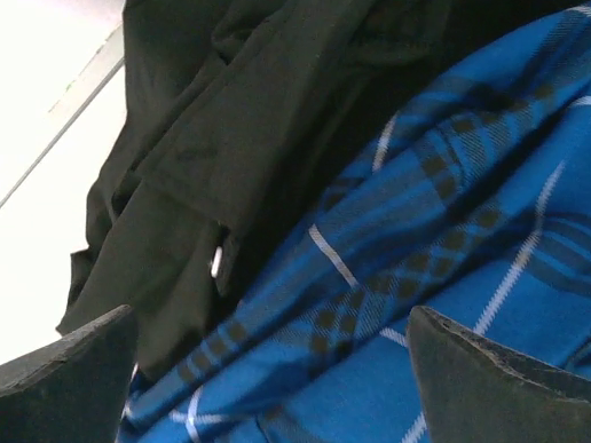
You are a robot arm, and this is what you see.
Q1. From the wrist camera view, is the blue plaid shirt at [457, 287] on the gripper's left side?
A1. Nope

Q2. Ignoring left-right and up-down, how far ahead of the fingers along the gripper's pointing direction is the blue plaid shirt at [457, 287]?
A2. 0.8 in

